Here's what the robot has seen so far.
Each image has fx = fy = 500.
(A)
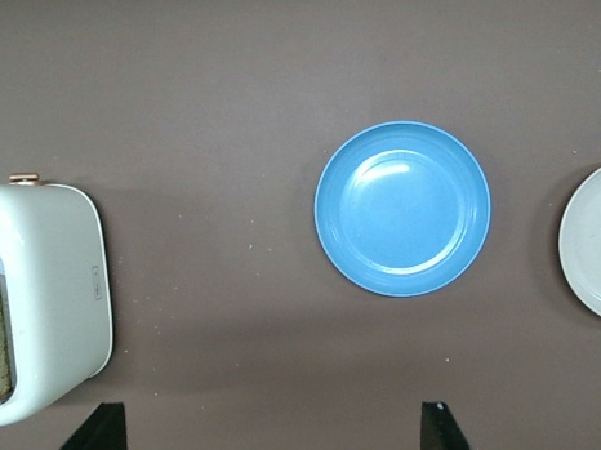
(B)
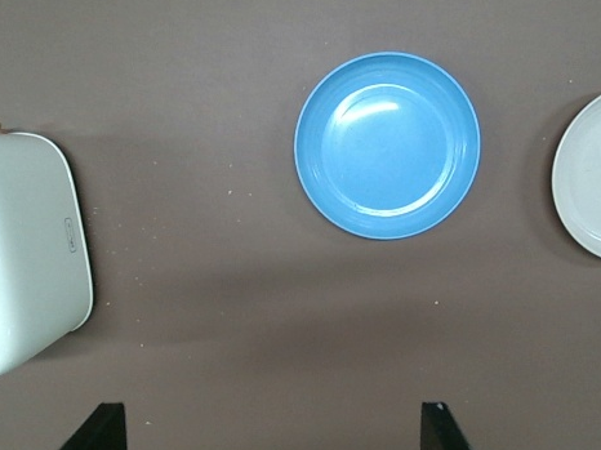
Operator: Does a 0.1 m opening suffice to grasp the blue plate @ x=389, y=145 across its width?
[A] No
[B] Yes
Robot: A
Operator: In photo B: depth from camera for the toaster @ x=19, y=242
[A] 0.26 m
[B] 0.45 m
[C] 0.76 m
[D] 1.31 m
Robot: B
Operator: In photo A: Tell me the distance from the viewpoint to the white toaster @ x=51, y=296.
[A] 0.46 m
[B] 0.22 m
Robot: A
